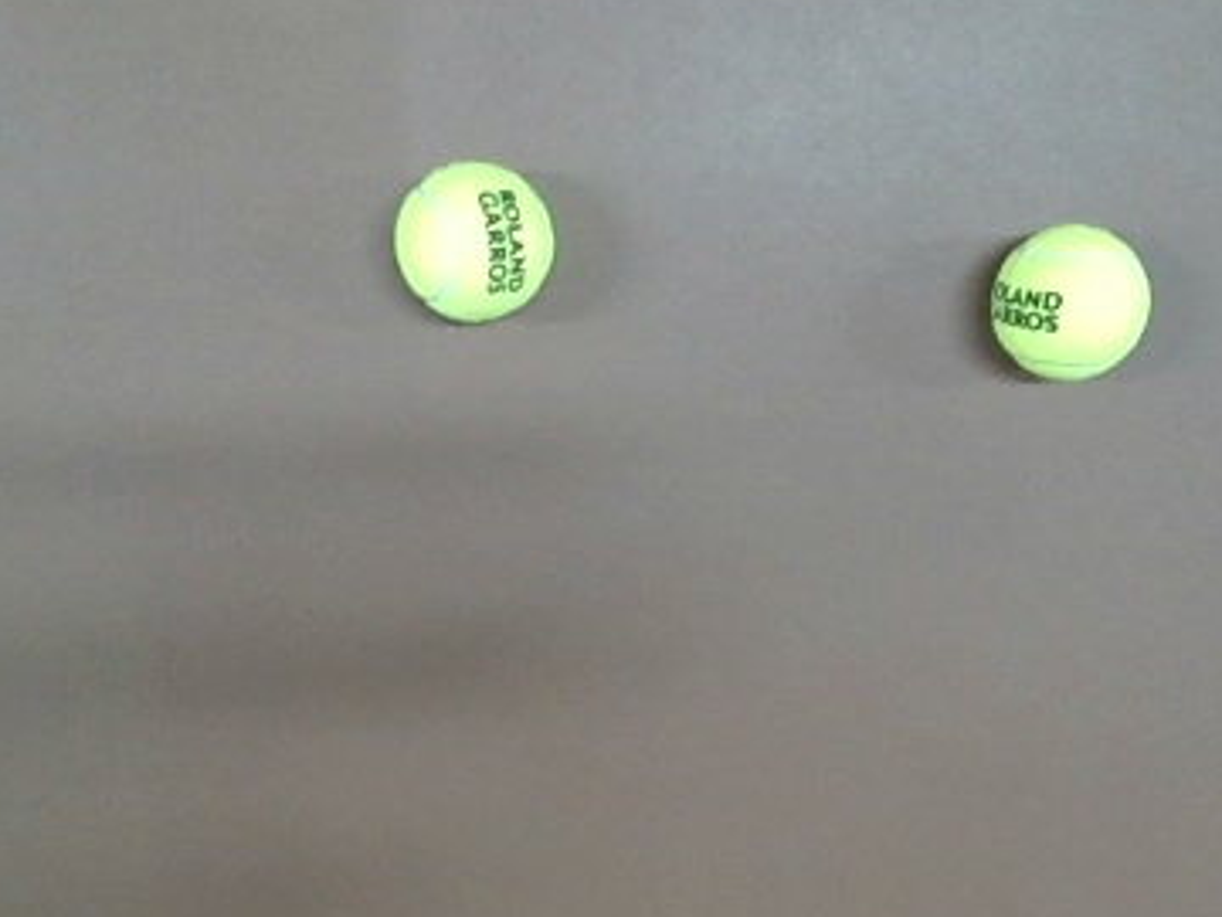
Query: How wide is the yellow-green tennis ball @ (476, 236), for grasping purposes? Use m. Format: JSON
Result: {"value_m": 0.067}
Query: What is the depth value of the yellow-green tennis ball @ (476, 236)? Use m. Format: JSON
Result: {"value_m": 0.558}
